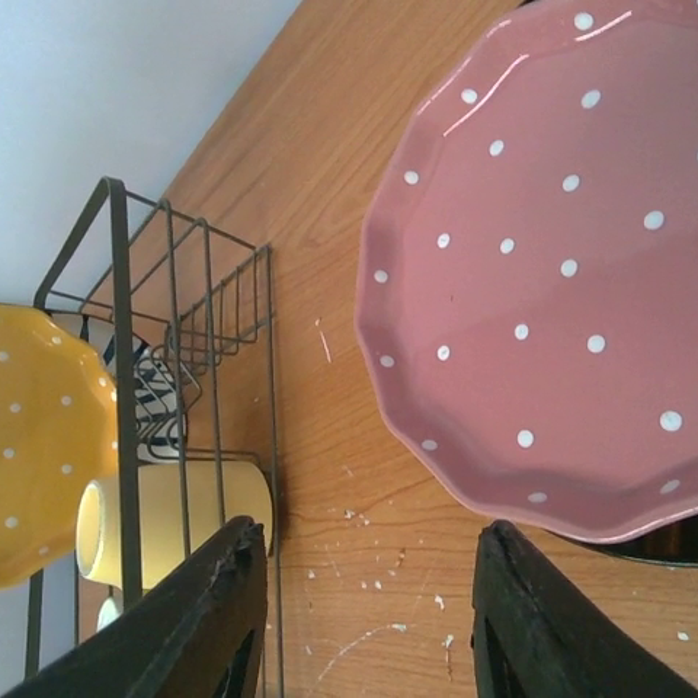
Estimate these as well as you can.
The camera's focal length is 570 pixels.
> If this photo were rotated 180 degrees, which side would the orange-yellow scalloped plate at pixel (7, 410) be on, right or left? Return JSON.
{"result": "right"}
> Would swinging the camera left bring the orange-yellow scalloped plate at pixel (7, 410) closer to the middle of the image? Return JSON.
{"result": "yes"}
